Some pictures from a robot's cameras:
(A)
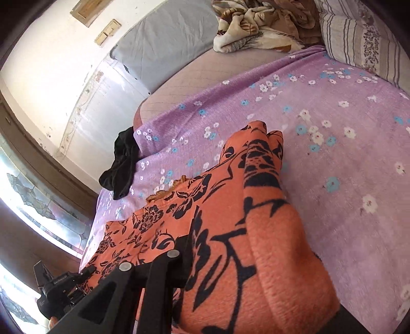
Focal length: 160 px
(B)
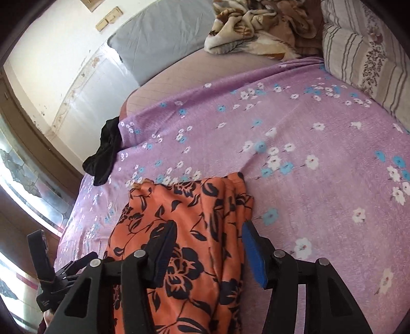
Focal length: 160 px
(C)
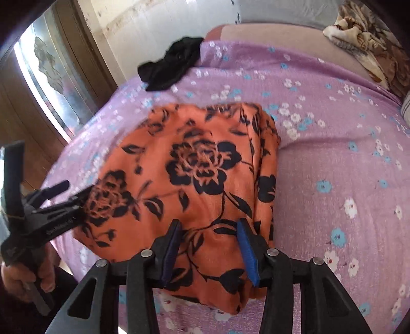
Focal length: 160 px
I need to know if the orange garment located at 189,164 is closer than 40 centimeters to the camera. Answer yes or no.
Yes.

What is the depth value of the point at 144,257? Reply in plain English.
The estimated depth of the point at 144,257 from the camera is 7.1 centimeters.

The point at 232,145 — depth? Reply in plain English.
The camera sees the point at 232,145 at a depth of 15.2 centimeters.

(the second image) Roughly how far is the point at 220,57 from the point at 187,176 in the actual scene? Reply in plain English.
A string stretched from the point at 220,57 to the point at 187,176 would measure 41.4 centimeters.

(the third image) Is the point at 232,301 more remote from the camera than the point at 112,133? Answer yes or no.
No.

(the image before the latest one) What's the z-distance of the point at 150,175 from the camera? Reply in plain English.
The z-distance from the camera to the point at 150,175 is 39.3 centimeters.

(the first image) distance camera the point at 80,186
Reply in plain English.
Judging by eye, the point at 80,186 is 101.5 centimeters from the camera.

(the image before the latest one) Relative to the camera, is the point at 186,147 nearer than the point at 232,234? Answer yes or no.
No.

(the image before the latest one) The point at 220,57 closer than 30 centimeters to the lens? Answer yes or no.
No.

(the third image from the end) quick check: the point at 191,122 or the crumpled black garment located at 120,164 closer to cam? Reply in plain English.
Comparing the point at 191,122 and the crumpled black garment located at 120,164, the smaller distance from the camera belongs to the point at 191,122.

